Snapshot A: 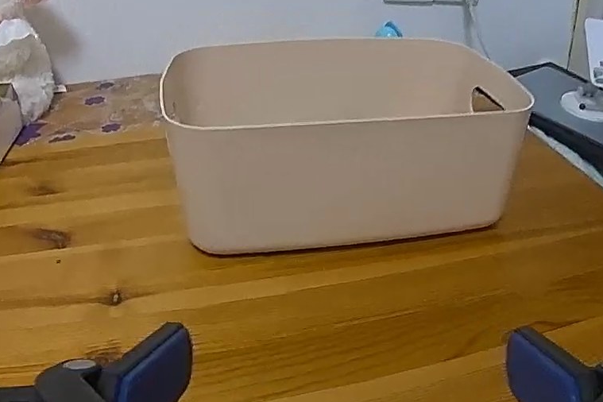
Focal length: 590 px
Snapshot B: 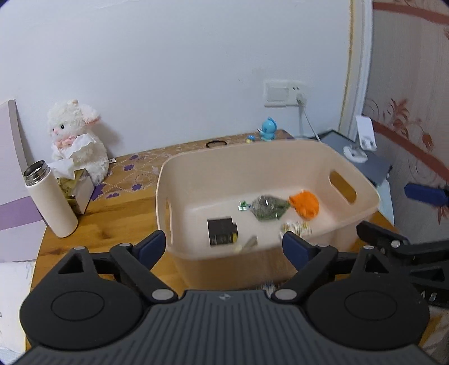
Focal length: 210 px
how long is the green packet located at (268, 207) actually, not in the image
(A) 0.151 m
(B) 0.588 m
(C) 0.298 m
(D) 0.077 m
(D)
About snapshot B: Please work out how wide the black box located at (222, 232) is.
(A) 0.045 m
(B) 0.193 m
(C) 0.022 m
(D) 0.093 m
(A)
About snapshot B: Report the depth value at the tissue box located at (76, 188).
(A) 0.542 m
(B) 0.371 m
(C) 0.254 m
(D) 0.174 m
(B)
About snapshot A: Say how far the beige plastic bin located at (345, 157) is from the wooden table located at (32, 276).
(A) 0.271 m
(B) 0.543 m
(A)
